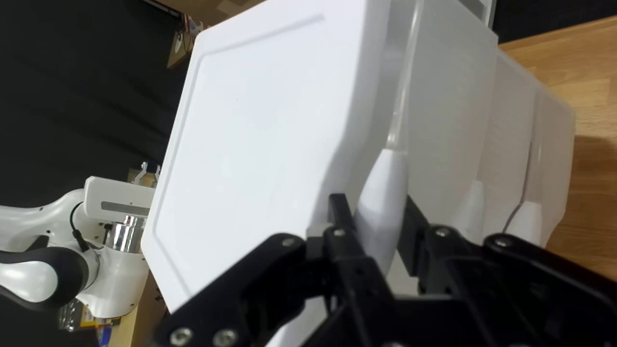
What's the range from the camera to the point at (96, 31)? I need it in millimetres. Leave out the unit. 1767
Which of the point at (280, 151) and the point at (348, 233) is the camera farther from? point at (280, 151)
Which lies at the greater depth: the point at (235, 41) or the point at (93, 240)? point at (93, 240)
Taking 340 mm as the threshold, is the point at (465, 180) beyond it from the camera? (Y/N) N
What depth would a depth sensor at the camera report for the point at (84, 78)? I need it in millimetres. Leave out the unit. 1734
